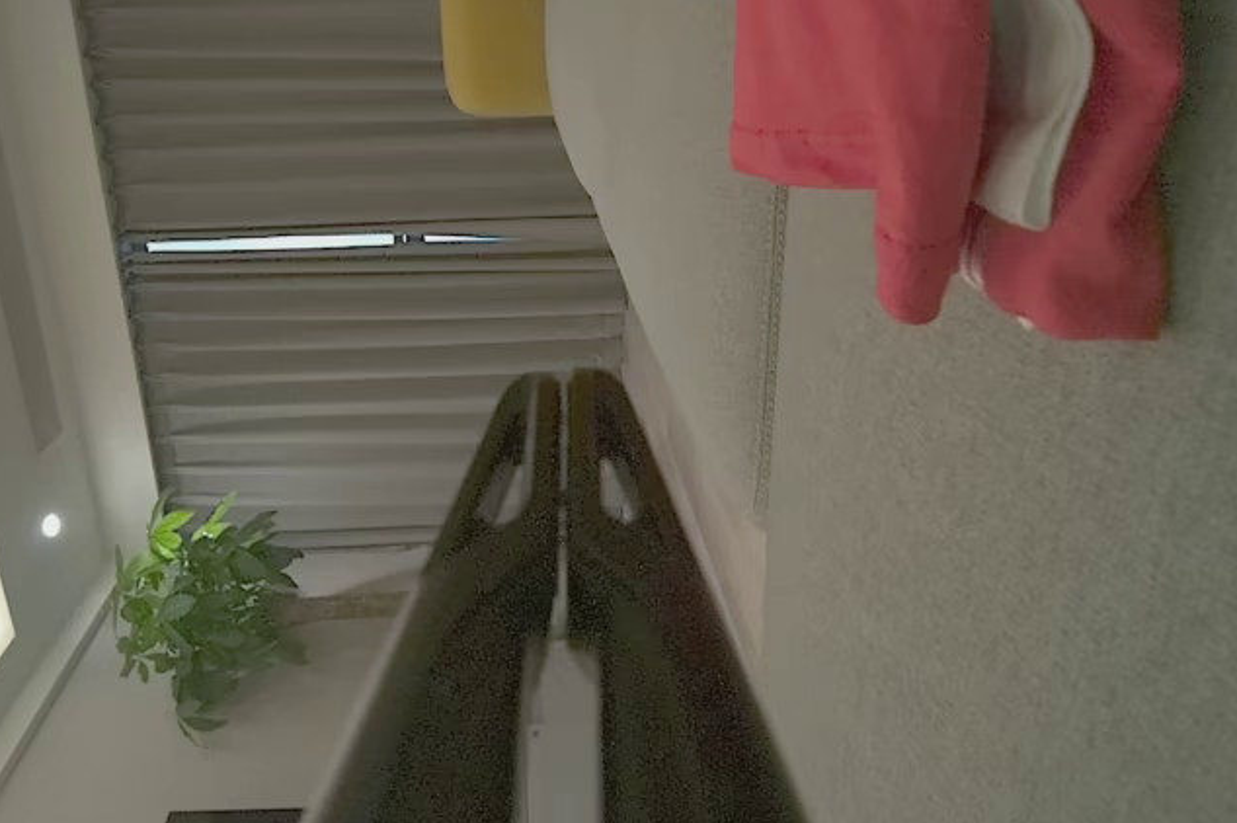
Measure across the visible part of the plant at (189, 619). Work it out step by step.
True size: about 74.1 cm
Opposite edges: (121, 673), (285, 546)
Size in the image = sqrt((285 - 121)^2 + (673 - 546)^2) = 207 px
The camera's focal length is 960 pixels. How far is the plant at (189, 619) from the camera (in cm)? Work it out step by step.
Distance = focal length * true size / size in the image = 960 * 74.1 / 207 = 343.7 cm
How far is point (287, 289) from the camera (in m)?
3.915
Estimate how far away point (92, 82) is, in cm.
359.3
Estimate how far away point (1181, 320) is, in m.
0.160
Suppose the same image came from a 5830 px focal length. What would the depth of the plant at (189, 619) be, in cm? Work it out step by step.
Distance = focal length * true size / size in the image = 5830 * 74.1 / 207 = 2087.0 cm
